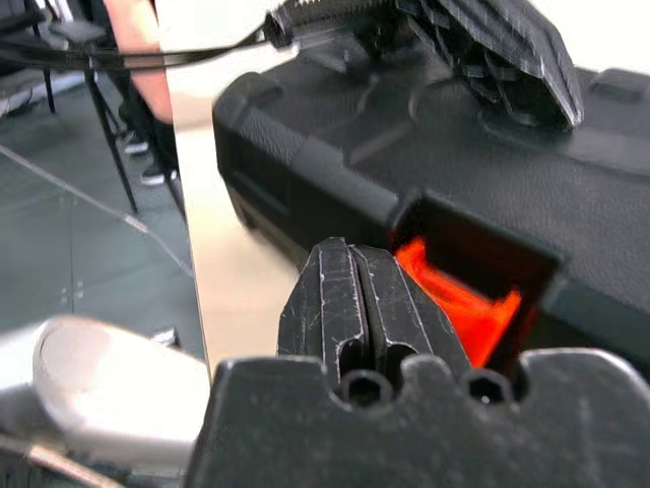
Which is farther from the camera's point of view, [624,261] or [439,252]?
[439,252]

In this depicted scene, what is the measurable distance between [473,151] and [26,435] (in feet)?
0.960

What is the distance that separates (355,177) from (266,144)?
0.120 ft

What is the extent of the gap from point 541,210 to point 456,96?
0.217 ft

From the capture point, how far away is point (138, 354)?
0.297 meters

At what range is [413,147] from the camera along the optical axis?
12.1cm

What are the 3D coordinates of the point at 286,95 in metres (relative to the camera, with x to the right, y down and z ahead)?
(-0.013, -0.056, 0.148)

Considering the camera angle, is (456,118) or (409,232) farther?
(456,118)

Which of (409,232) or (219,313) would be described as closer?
(409,232)

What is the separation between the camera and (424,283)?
107mm

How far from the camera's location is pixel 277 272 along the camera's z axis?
172 mm

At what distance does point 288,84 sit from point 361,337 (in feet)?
0.398

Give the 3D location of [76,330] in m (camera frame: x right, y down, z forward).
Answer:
(-0.170, 0.061, 0.274)

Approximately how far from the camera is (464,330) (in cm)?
9.7

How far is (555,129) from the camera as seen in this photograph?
12.7 centimetres

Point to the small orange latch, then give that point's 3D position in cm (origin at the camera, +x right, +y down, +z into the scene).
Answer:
(459, 303), at (3.5, 1.5, 10.0)

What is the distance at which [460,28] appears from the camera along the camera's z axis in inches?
4.93

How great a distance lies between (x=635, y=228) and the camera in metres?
0.093
